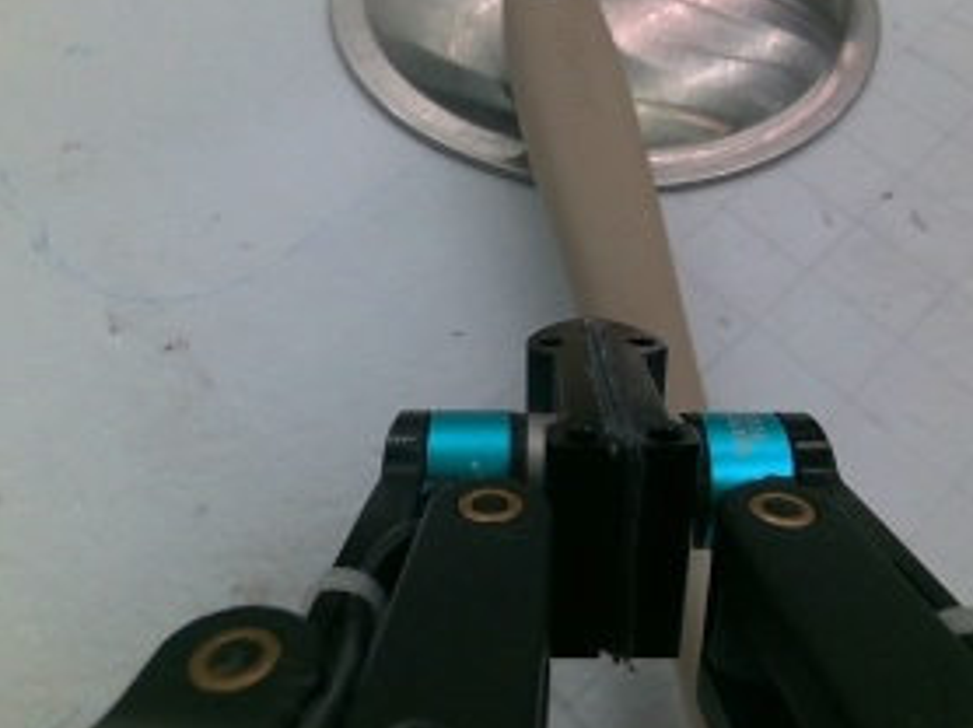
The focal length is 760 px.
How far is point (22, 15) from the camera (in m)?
0.20
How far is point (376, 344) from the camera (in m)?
0.15
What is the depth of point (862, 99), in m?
0.19
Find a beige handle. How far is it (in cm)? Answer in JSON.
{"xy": [572, 96], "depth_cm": 14.7}
